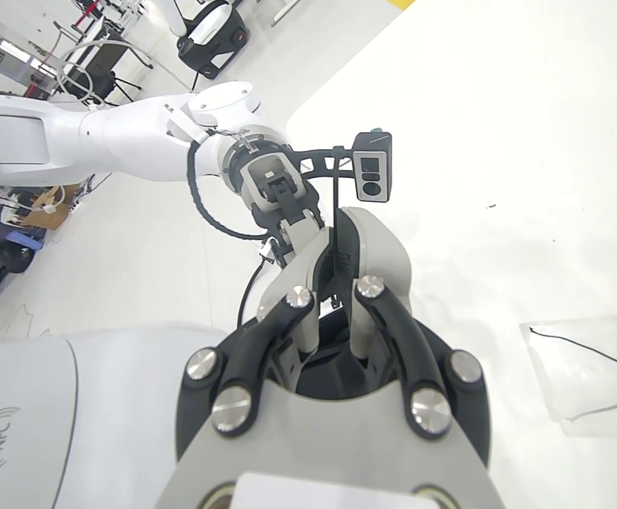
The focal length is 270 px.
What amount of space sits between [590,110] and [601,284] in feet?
0.722

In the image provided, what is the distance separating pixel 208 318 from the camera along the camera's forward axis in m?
1.648

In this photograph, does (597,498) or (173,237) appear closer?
(597,498)

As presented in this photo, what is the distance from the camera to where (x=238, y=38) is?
2275 millimetres

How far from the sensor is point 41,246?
407.6 cm

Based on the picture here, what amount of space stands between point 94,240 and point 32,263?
6.277 feet

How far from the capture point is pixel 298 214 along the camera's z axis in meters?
0.190

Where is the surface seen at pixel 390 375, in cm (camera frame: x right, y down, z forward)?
(2.3, 3.3, 7.5)

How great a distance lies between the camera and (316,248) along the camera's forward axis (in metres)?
0.111

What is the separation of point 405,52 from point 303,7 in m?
2.241

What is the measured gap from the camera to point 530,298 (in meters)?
0.284

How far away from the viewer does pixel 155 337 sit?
345 millimetres

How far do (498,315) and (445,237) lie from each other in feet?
0.373

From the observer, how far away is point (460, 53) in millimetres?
395

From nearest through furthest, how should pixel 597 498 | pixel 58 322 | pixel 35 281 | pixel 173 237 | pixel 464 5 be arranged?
pixel 597 498 < pixel 464 5 < pixel 173 237 < pixel 58 322 < pixel 35 281

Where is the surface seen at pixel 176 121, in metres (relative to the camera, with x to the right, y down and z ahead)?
(-0.140, -0.145, 0.281)

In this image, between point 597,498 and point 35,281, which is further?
point 35,281

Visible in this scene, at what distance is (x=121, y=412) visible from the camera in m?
0.288

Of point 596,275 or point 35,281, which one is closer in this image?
point 596,275

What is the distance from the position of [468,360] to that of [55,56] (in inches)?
241.15

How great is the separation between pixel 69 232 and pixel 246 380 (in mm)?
4552

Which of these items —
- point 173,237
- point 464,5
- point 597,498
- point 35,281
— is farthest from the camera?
point 35,281

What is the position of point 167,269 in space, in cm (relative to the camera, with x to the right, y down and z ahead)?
(-100.7, 8.9, 204.9)
